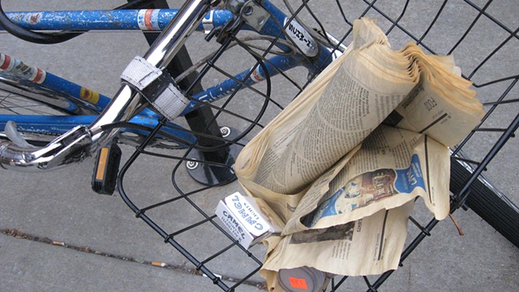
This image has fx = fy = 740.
### Would a ruler show the cigarette pack as wider than 8.8 cm? Yes or no?
No

### Find the distance between the cigarette pack and the camera.
Roughly 86.9 cm.

